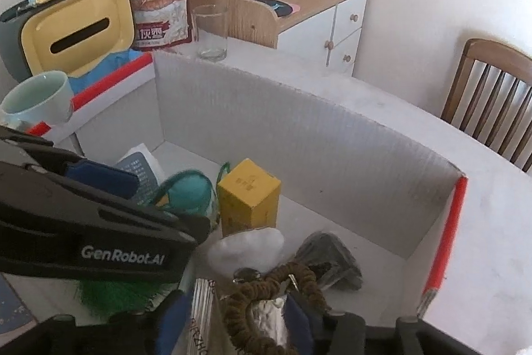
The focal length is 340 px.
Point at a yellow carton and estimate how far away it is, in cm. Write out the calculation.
Pixel: (248, 194)
Edges: (245, 159), (254, 228)
Apparent size = sqrt((254 - 245)^2 + (228 - 159)^2) = 70 px
Actual size: about 4.7 cm
Depth = focal length * actual size / apparent size = 340 * 4.7 / 70 = 22.8 cm
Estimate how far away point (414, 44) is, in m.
0.837
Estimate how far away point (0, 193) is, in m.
0.074
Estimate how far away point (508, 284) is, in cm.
24.5
